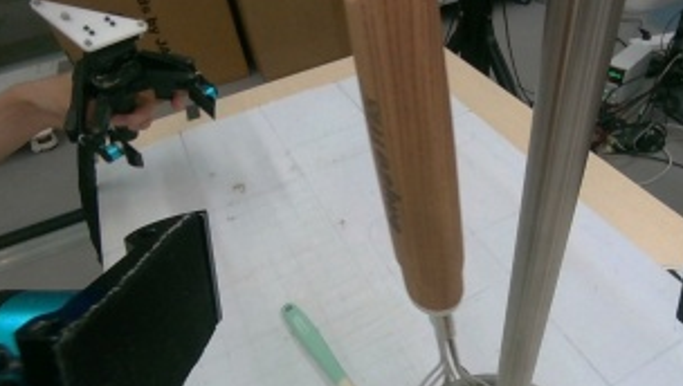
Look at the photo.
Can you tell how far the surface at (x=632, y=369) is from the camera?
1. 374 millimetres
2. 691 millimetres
1. 374 millimetres
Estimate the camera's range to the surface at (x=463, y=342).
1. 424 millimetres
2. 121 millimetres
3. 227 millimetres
1. 424 millimetres
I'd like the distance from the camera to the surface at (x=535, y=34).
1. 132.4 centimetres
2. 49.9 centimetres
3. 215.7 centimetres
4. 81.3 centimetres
3. 215.7 centimetres
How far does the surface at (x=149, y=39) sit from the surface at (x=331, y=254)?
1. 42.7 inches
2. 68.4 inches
2. 68.4 inches
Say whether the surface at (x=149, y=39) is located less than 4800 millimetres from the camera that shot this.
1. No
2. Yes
2. Yes
